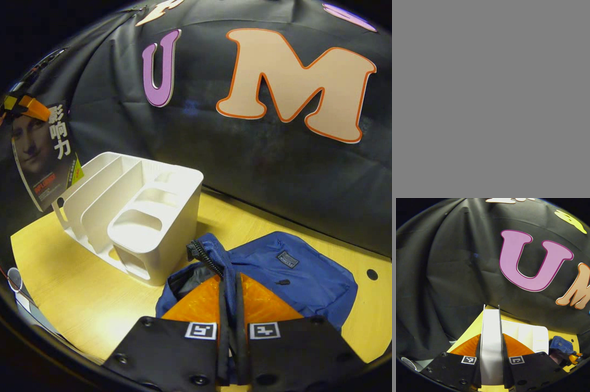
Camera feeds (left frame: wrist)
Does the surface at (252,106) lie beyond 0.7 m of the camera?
No
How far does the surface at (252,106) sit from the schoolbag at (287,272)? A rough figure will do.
Around 0.44 m, point to point.
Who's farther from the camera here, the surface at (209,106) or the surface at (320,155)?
I'd go with the surface at (209,106).
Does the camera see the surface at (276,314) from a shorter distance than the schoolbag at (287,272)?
Yes
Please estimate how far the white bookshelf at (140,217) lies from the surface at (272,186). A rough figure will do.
About 0.38 m.
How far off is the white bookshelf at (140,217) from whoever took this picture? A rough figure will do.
That's 0.31 m.
